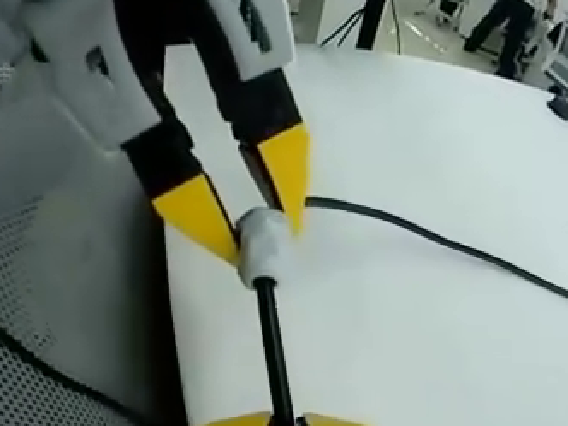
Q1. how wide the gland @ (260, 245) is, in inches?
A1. Probably around 0.7 inches.

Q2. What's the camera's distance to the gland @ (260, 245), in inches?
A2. The gland @ (260, 245) sits about 5.1 inches away.

